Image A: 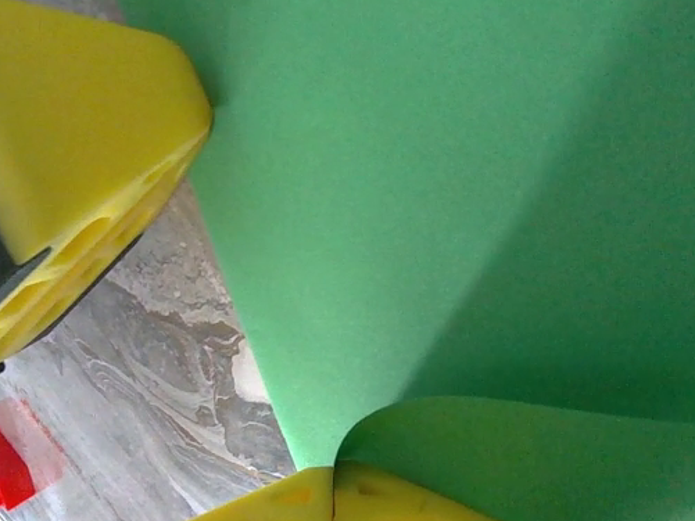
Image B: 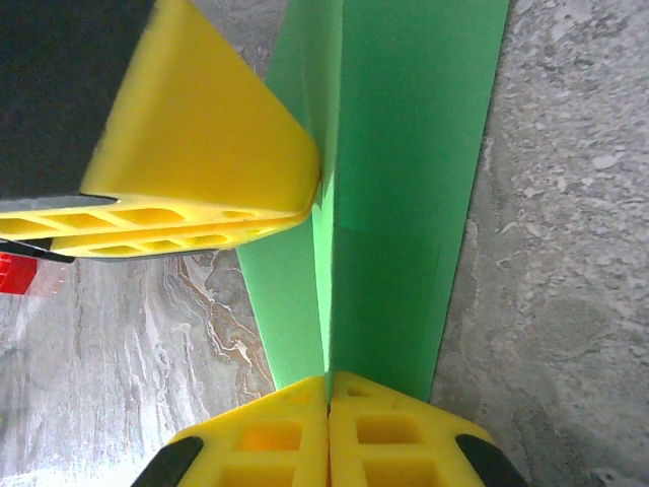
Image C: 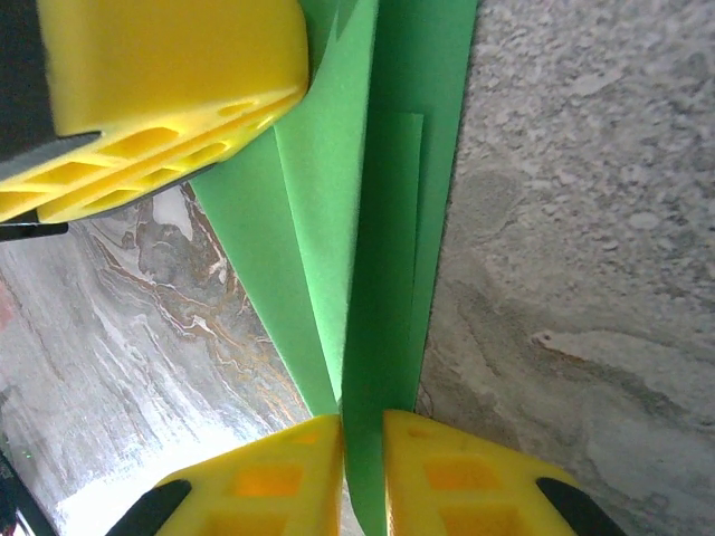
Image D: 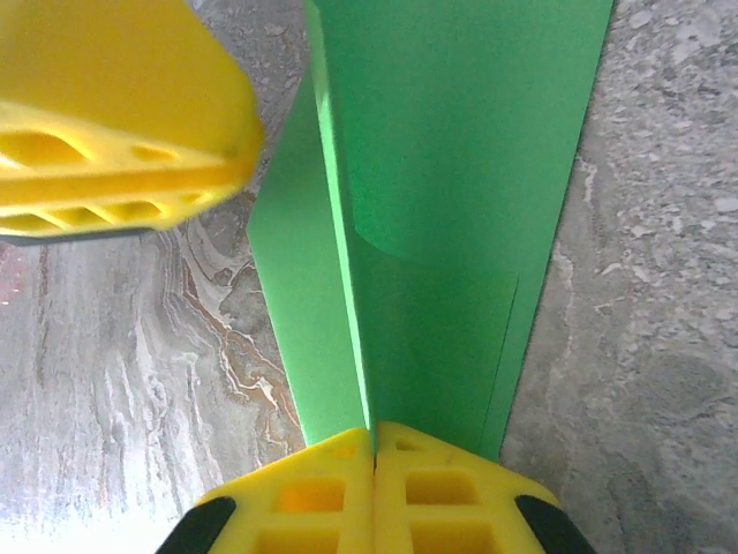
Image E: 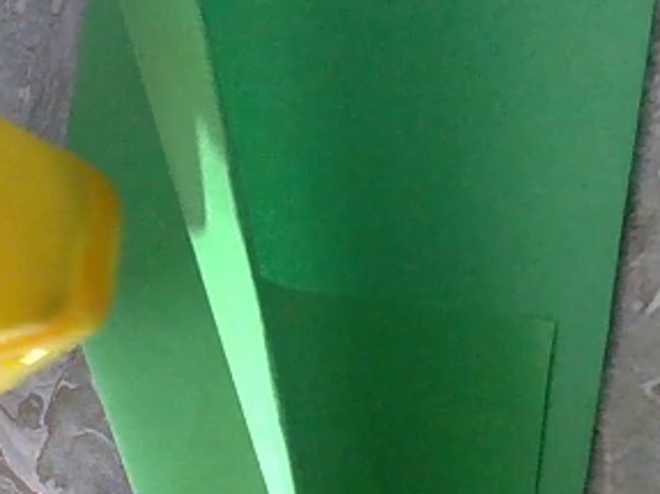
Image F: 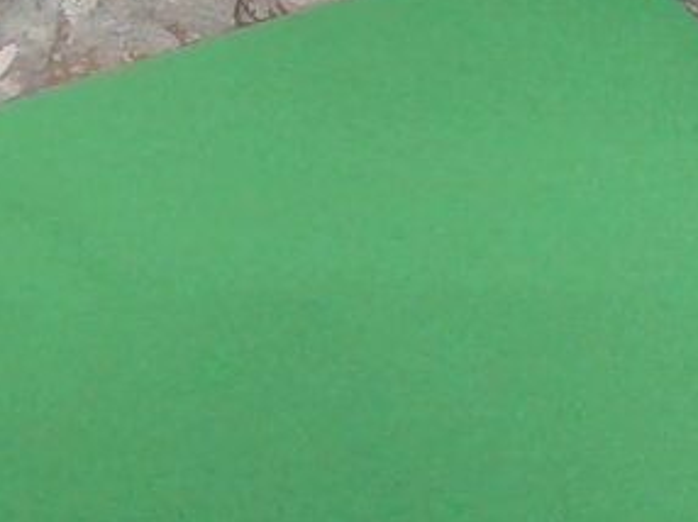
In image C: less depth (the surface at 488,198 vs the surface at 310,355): surface at 488,198
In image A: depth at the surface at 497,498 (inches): 3.0
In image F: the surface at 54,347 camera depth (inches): 6.7
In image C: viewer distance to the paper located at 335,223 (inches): 3.3
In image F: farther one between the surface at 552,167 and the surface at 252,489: surface at 552,167
